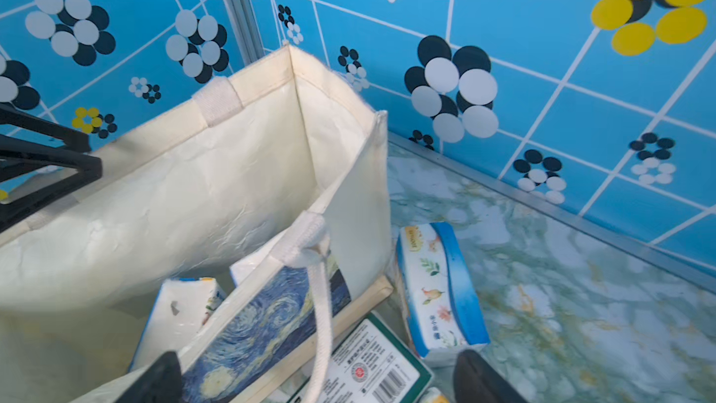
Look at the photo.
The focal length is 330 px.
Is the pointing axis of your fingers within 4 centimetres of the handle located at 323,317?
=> nope
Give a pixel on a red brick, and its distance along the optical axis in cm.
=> I can't tell, because I don't see any red brick.
